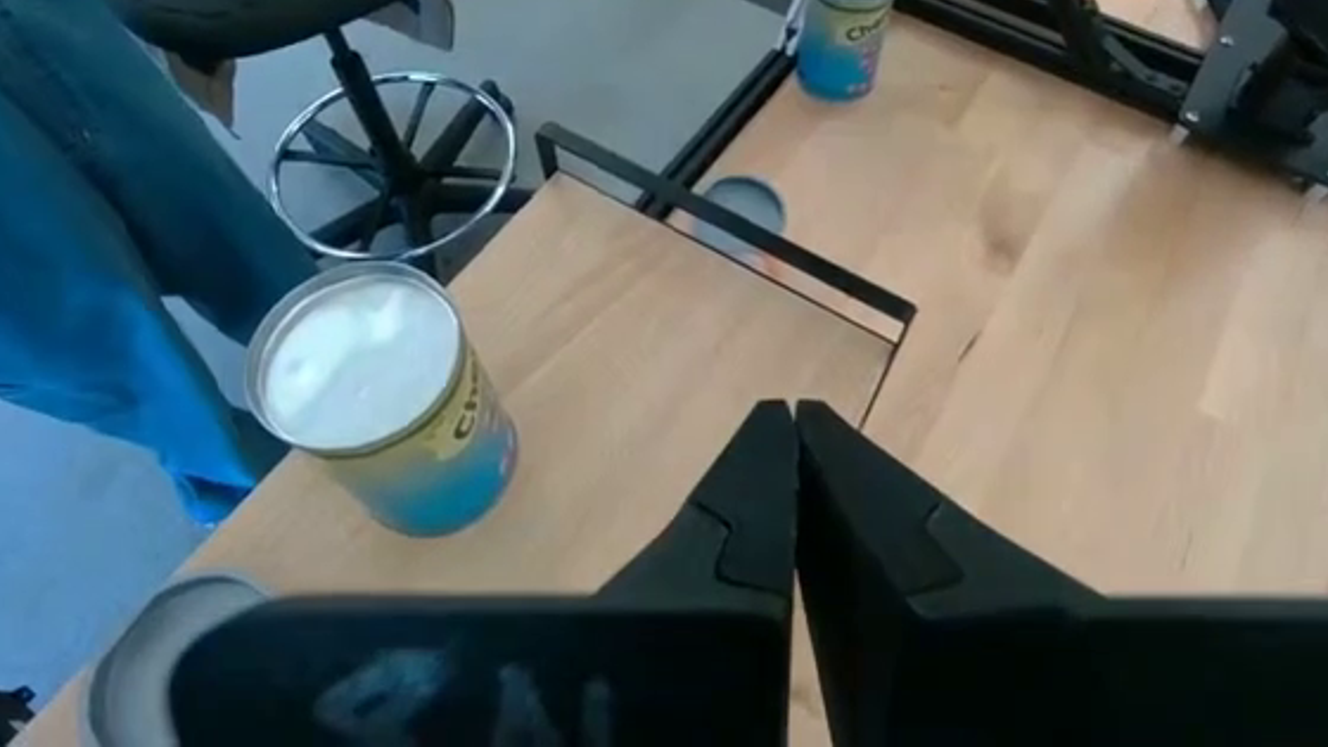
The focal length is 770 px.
In distance from the camera, the stool at pixel (390, 157) compared with the whitish-topped can at pixel (371, 406) is farther.
The stool at pixel (390, 157) is the target; the vertical direction the whitish-topped can at pixel (371, 406) needs to travel in the image is up.
